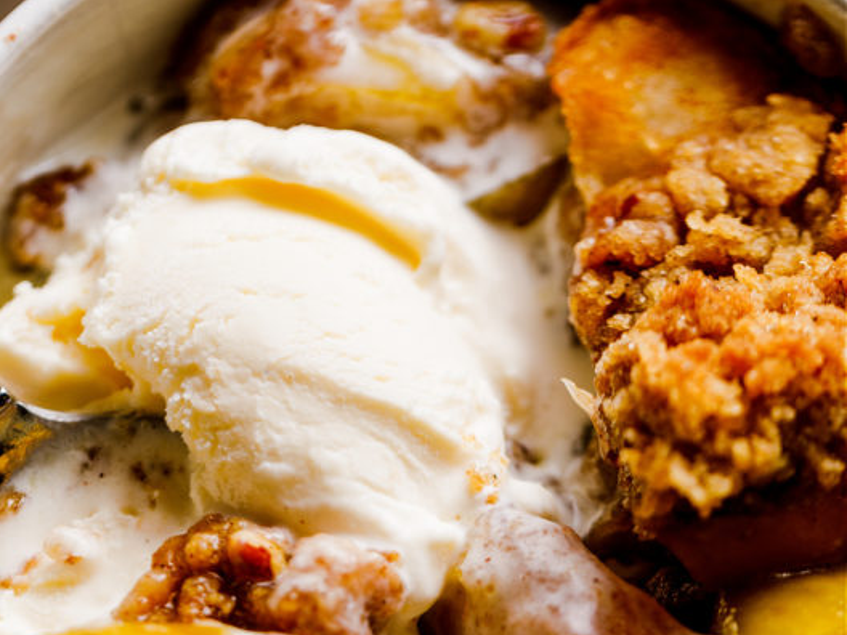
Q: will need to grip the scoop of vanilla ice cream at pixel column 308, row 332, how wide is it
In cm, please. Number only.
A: 5.8
